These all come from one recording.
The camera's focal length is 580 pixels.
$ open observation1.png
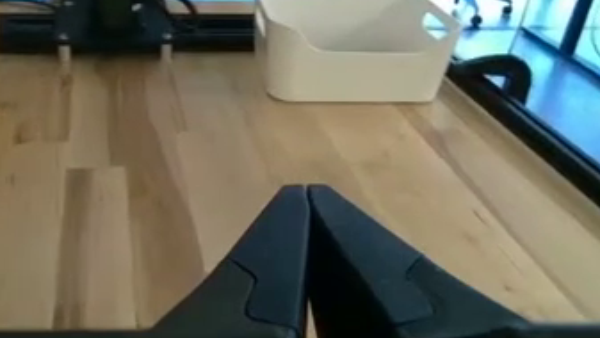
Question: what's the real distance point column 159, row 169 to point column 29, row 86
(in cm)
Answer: 18.5 cm

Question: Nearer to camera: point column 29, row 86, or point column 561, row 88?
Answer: point column 29, row 86

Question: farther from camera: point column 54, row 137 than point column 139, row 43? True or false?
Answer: false

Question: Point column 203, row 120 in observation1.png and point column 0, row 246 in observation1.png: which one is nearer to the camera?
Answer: point column 0, row 246 in observation1.png

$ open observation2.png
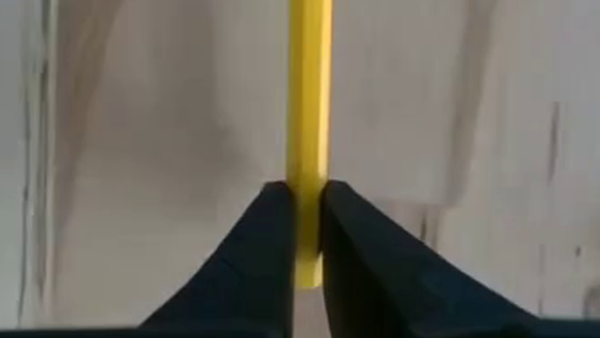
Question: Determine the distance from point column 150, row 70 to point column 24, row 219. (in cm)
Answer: 4.3 cm

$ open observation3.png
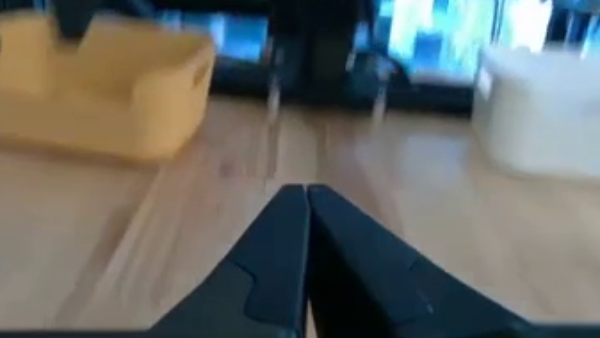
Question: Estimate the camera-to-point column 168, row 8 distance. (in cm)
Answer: 91.5 cm

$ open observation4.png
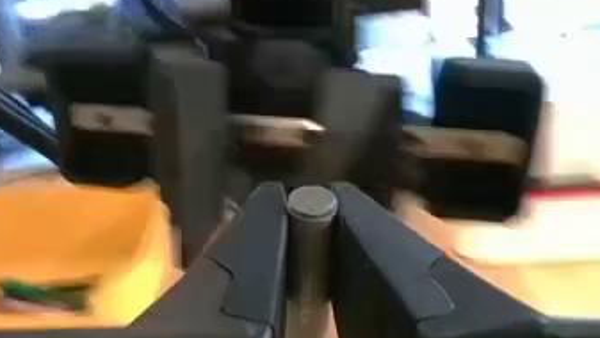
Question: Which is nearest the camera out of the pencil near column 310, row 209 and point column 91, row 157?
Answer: the pencil near column 310, row 209

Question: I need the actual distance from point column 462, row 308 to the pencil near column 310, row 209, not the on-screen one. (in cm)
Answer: 3.5 cm

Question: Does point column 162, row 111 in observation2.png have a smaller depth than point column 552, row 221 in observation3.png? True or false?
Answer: true

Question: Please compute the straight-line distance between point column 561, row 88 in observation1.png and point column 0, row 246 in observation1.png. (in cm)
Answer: 296.3 cm

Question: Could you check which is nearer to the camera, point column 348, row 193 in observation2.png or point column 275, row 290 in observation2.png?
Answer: point column 275, row 290 in observation2.png

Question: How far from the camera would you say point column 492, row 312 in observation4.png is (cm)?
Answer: 6.5 cm

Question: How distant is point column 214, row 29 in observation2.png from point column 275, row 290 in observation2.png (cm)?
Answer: 6.2 cm

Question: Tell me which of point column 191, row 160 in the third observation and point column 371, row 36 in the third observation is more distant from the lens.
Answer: point column 371, row 36 in the third observation

